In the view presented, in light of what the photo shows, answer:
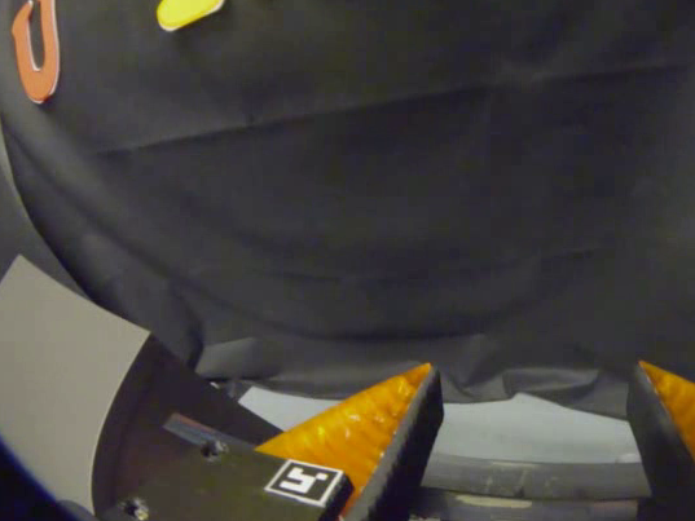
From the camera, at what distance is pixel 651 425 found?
93mm

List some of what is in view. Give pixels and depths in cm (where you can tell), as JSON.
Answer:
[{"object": "dark curved band", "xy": [532, 515]}, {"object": "grey panel", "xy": [43, 375]}, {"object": "black cloth wall", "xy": [506, 168], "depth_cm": 43.5}]

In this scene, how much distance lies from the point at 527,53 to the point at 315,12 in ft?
0.745

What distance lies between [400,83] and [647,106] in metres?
0.262

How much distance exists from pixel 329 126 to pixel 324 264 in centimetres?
29.9

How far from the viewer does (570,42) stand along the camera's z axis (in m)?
0.292

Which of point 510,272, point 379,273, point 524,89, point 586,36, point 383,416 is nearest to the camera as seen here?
point 383,416

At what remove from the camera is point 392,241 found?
0.598 meters

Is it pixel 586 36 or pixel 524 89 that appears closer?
pixel 586 36

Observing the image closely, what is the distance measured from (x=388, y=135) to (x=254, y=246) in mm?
368

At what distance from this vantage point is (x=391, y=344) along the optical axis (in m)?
0.955

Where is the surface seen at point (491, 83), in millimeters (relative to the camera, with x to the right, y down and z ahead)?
(130, -201, 359)

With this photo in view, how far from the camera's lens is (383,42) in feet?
1.194

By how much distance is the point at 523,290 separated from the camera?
24.11 inches

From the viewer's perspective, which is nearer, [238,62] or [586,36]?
[586,36]

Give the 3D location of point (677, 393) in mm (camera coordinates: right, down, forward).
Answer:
(96, 54, 95)

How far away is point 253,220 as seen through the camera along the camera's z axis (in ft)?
2.159

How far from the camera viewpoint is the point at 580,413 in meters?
0.842
